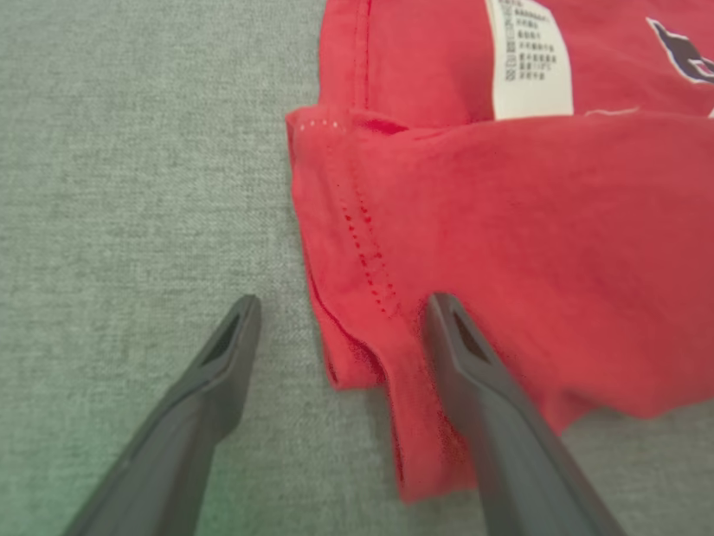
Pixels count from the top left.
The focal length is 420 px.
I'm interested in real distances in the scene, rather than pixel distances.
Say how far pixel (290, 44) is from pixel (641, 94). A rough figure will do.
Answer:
approximately 124mm
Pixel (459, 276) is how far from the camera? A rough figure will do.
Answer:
approximately 107mm
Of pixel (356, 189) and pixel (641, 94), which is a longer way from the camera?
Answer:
pixel (641, 94)
